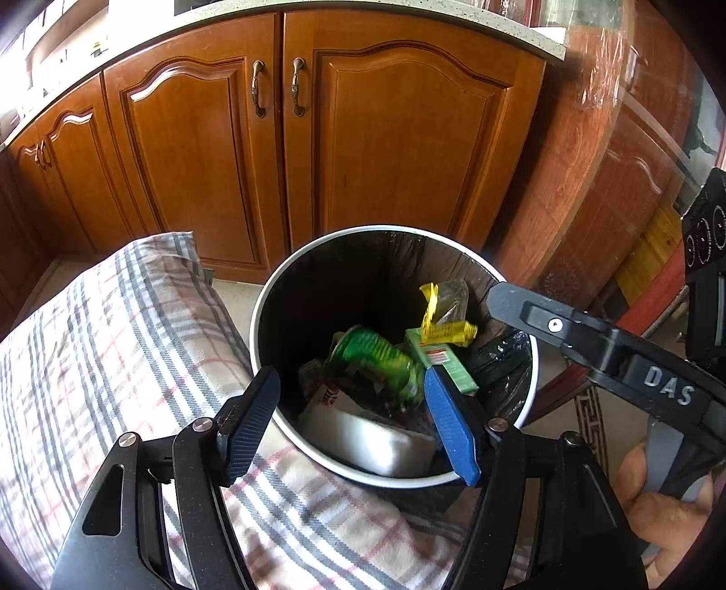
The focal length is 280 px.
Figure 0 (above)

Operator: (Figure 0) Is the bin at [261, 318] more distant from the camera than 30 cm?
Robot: no
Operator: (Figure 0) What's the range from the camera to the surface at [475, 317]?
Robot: 24.0 cm
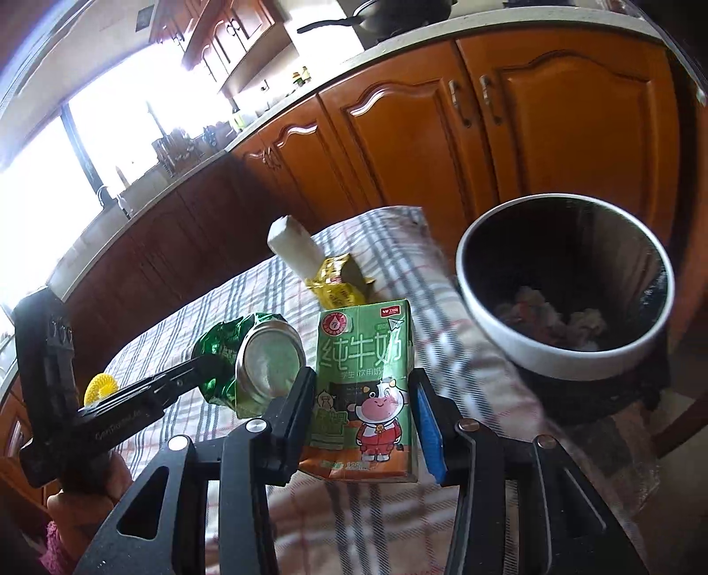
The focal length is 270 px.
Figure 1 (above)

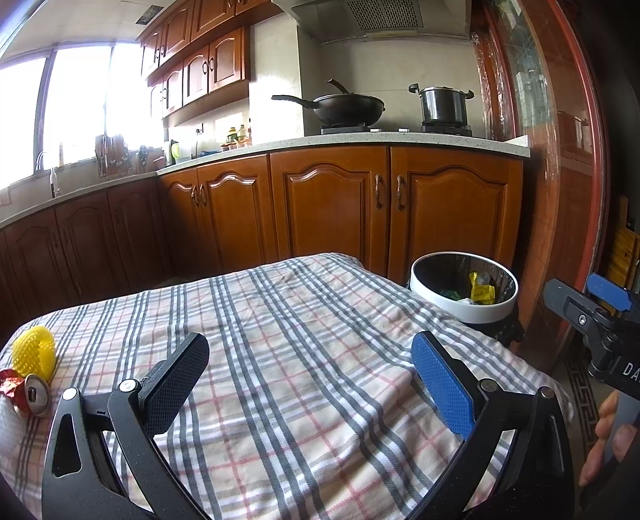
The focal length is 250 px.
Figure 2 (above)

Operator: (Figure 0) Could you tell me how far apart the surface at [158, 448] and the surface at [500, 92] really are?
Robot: 57.4 cm
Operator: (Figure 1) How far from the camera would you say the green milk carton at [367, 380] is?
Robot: 11.4 cm
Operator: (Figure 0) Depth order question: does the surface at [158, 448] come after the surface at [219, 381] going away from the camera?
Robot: no
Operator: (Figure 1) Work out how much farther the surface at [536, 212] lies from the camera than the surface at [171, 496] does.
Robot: 19.8 cm
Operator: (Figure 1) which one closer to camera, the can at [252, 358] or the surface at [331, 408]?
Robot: the surface at [331, 408]
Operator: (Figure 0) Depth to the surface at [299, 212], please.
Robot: 58.7 cm
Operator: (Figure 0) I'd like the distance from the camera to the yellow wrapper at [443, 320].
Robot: 22.0 cm
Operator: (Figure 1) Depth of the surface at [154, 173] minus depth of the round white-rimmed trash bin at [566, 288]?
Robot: 101.6 cm
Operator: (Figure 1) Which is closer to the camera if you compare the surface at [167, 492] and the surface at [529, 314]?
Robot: the surface at [167, 492]
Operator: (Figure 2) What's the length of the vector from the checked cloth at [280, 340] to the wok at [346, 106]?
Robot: 92.4 cm
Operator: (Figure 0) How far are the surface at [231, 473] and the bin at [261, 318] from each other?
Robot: 12.2 cm
